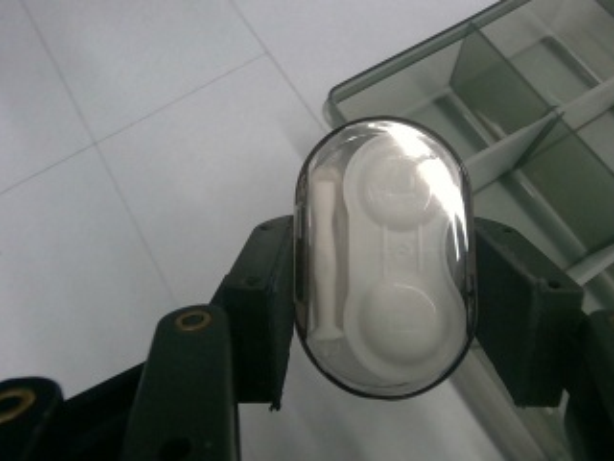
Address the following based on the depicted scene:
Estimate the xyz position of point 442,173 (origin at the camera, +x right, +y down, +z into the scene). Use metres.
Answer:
(0.026, -0.011, 0.078)

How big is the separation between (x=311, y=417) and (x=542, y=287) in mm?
113

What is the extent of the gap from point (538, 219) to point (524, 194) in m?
0.01

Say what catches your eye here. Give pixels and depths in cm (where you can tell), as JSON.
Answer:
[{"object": "green compartment box", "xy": [599, 164], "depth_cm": 12.9}, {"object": "clear oval case", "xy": [382, 254]}]

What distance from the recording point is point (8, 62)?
0.726ft

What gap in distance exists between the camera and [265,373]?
0.07m

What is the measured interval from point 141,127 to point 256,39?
7.1 cm

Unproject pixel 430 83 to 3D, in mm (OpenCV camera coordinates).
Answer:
(53, -63, 175)

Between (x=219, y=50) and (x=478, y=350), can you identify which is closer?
(x=478, y=350)

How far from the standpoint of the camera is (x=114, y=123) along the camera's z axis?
204 mm

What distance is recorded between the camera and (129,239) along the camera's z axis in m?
0.18

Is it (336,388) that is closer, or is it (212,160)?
(336,388)

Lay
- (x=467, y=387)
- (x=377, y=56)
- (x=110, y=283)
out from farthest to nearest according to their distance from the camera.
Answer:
(x=377, y=56), (x=110, y=283), (x=467, y=387)

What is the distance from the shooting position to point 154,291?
0.18 m

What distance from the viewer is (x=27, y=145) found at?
0.20 meters

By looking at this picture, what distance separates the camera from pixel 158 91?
0.21 metres

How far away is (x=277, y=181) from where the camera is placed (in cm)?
18.5

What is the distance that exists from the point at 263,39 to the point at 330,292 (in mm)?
172
